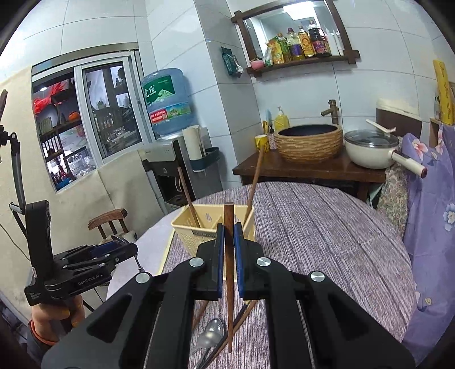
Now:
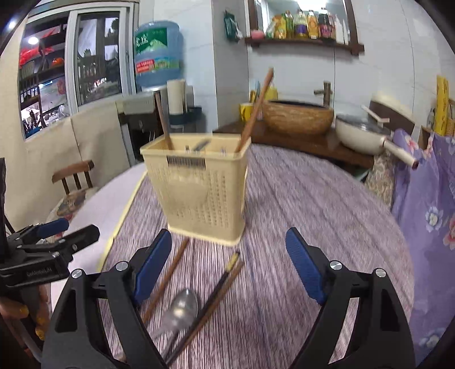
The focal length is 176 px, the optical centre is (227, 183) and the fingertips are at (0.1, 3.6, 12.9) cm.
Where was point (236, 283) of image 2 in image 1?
[252, 312]
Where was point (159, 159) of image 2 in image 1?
[186, 230]
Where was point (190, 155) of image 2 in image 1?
[208, 231]
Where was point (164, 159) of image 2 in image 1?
[190, 231]
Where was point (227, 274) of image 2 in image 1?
[246, 306]
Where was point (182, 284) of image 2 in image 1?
[212, 315]
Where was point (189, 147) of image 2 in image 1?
[209, 214]
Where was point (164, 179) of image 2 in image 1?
[192, 244]
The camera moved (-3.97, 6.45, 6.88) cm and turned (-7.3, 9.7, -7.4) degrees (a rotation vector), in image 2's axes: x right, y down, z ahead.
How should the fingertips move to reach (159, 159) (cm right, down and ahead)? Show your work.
Match in image 1: (186, 230)
Lens distortion: too large to triangulate
Depth ≈ 21.1 cm
Right of the camera ≈ -8.7 cm
Down from the camera ≈ -3.1 cm
From the fingertips = (right, down, depth) - fingertips = (-8.7, -3.1, 21.1) - (0.1, 3.6, 12.9) = (-8.8, -6.7, 8.2) cm
Would closing now pinch that exact spot? no
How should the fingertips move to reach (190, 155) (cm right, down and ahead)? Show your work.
Match in image 1: (208, 231)
Lens distortion: small
Corrected for the turn = (208, 231) rotated by (7.3, -9.7, 7.4) degrees = (173, 204)
Parallax in y = 204 - 155 = 49 px
Pixels from centre = 204 - 183 = 21 px
Depth = (focal length × move down - pixels from centre × move ahead) / parallax = (176 × 6.45 - 21 × 6.88) / 49 = (1135.2 - 144.48) / 49 = 990.72 / 49 = 20.2 cm
Right of the camera ≈ -4.5 cm
Down from the camera ≈ -3.3 cm
From the fingertips = (right, down, depth) - fingertips = (-4.5, -3.3, 20.2) - (0.1, 3.6, 12.9) = (-4.6, -6.9, 7.3) cm
Would closing now pinch that exact spot? no
